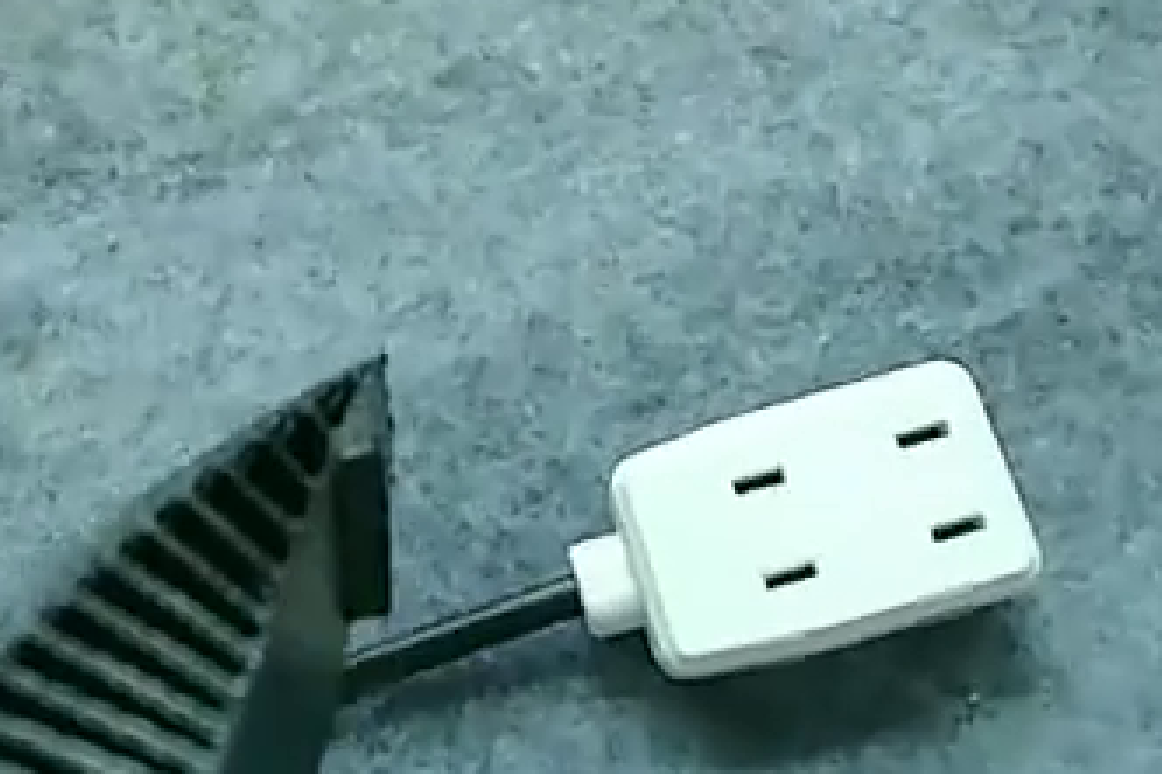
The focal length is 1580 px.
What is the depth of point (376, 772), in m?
0.212
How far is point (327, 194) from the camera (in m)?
0.245
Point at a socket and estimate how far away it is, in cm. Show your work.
Pixel: (824, 523)
Edge pixels: (575, 594), (1008, 468)
Span in the image = √((1008 - 575)² + (594 - 468)²) = 451 px
Actual span ≈ 5.8 cm
Depth = focal length × actual span / span in the image = 1580 × 5.8 / 451 = 20.3 cm
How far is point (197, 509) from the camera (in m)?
0.110
